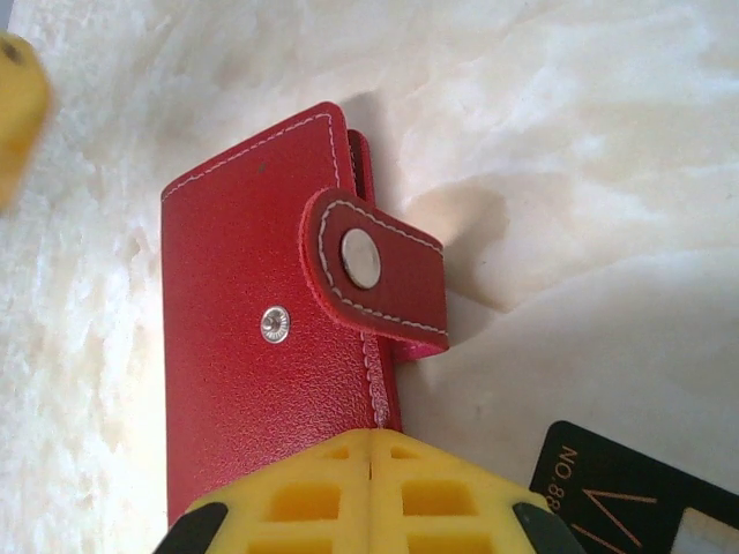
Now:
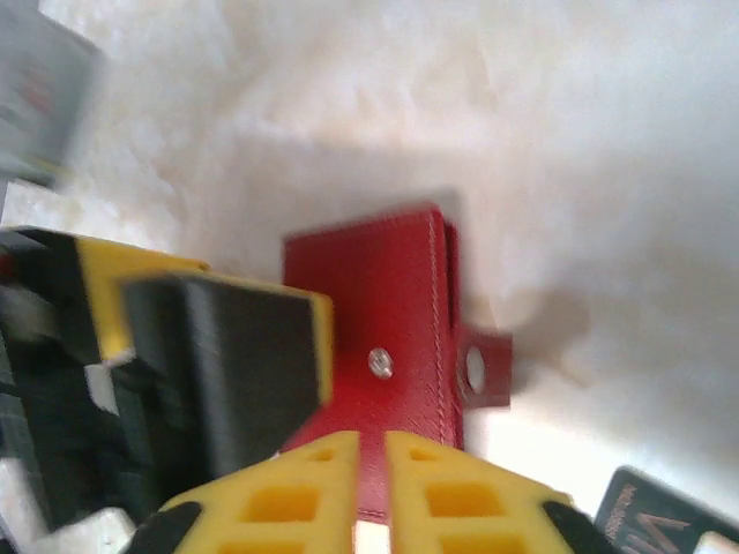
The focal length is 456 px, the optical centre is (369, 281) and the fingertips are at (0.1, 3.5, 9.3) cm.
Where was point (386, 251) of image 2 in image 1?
[279, 167]
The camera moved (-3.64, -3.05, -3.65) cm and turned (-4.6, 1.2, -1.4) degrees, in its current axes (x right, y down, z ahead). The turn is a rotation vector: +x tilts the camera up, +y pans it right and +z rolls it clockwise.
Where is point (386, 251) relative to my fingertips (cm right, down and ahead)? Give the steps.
Match in image 1: (279, 167)
Lens distortion: small
Without the rotation = (279, 167) rotated by (4.6, -1.2, 1.4) degrees = (270, 124)
Disparity in y = 124 - 251 = -127 px
Pixels from centre = 124 - 281 = -157 px
Depth = (focal length * move down - pixels from centre * move ahead) / disparity = (456 * (-3.05) - (-157) * (-3.65)) / (-127) = (-1390.8 - 573.05) / (-127) = -1963.85 / (-127) = 15.5 cm
Right of the camera = (x - centre x) * depth / focal length = (386 - 369) * 15.5 / 456 = 0.6 cm
Down from the camera = (y - centre y) * depth / focal length = (251 - 281) * 15.5 / 456 = -1.0 cm
Offset = (right, down, depth) - fingertips = (0.6, -1.0, 15.5) - (0.1, 3.5, 9.3) = (0.5, -4.5, 6.2) cm
Between the fingers? no
